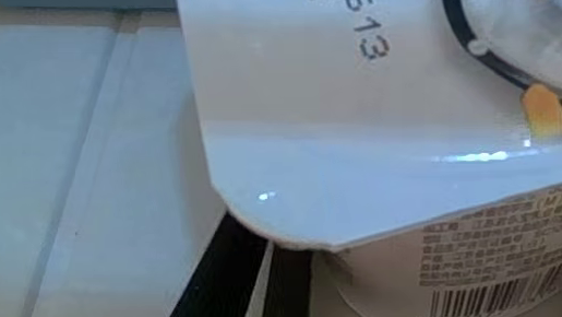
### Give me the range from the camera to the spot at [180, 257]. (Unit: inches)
It's roughly 13.1 inches from the lens.

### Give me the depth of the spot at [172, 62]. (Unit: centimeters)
The camera is 38.5 centimeters from the spot at [172, 62].

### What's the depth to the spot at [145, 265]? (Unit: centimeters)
Its depth is about 33.7 centimeters.

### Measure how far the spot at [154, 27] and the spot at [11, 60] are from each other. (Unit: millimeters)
Around 75 millimeters, point to point.

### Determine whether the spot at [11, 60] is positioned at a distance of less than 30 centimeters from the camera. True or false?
False.

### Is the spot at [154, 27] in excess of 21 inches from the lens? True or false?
False.

